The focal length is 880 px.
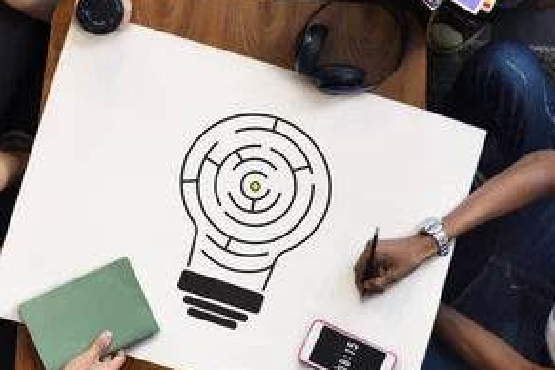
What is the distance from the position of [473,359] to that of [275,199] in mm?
508

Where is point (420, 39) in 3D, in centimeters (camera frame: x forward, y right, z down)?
(141, 23, -24)

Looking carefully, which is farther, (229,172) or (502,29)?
(502,29)

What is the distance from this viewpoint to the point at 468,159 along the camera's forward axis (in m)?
1.44

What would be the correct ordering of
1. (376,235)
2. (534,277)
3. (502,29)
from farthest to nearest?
(502,29), (534,277), (376,235)

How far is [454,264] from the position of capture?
1.75 m

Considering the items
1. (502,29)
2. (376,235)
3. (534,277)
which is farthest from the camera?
(502,29)

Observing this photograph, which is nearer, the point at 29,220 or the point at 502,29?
the point at 29,220

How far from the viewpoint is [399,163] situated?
4.71 feet

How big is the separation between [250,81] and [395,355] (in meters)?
0.50

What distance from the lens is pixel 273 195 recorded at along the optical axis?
1435 mm

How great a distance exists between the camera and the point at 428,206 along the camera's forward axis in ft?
4.70

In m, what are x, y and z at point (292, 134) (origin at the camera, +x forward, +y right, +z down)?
(1.44, 0.03, -0.08)

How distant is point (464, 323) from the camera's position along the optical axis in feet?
5.37

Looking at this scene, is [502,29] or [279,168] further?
[502,29]

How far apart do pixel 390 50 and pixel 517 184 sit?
32cm

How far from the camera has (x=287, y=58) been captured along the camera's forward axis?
1.44m

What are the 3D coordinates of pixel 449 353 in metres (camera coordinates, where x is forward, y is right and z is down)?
(1.69, 0.33, 0.32)

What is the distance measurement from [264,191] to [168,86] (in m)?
0.24

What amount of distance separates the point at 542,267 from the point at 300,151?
0.57 metres

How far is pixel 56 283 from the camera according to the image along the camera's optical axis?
1.44m

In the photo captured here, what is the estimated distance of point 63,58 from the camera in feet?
4.75

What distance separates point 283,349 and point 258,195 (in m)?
0.25
